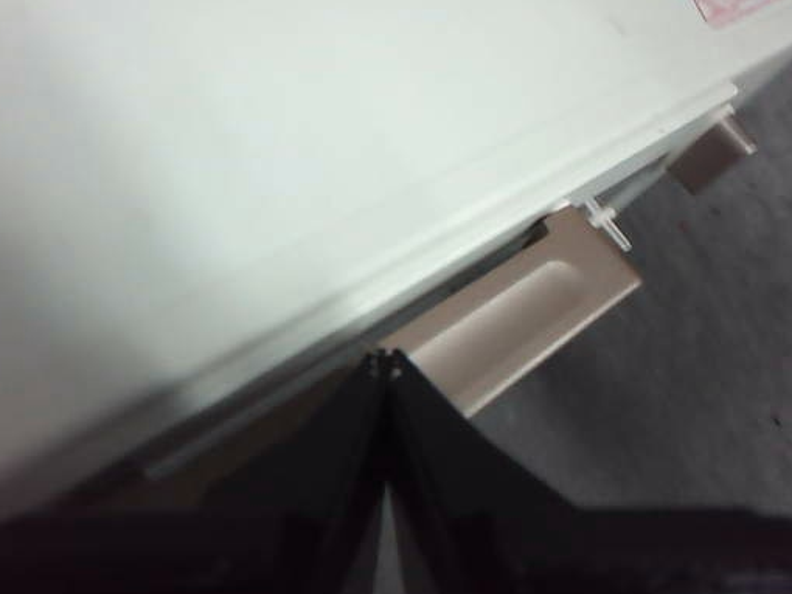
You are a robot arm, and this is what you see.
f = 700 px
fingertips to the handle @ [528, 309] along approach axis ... 2.4 cm
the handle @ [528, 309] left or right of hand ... right
